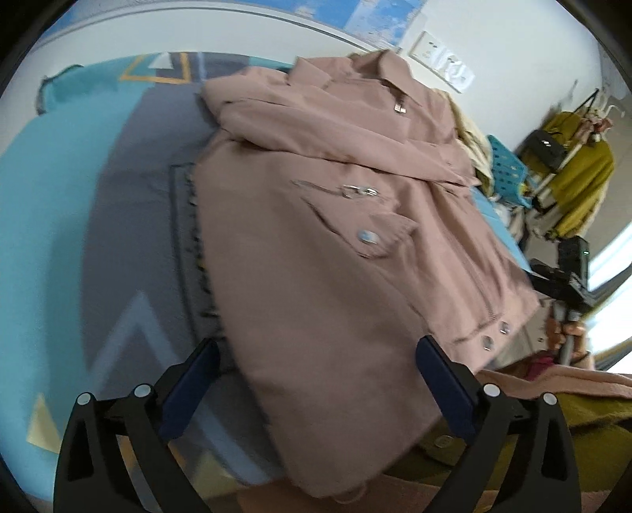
[request] What depth would a depth sensor at the camera report for the dusty pink zip jacket at 316,245?
A. 0.063 meters
B. 0.241 meters
C. 0.099 meters
D. 0.154 meters
[reply] D
[request] Kindly provide the distance between the spot at 181,126 and the spot at 391,121.
A. 0.181 meters
B. 0.257 meters
[reply] B
[request] I'm trying to tell which is farther from the camera, the spot at 273,465 or the spot at 300,161.
A. the spot at 300,161
B. the spot at 273,465
[reply] A
[request] How far apart are the dusty pink zip jacket at 316,245 and the spot at 399,193 in real space, point to point?
A. 0.150 meters
B. 0.087 meters
C. 0.050 meters
[reply] A
[request] Could you figure out which of the spot at 181,126 and the spot at 201,354 is farther away?
A. the spot at 201,354
B. the spot at 181,126
[reply] B
[request] Depth of the spot at 399,193 from the viewer?
A. 0.250 meters
B. 0.481 meters
[reply] A
[request] Would the spot at 391,121 be farther from the viewpoint than the spot at 156,250?
A. Yes
B. No
[reply] A
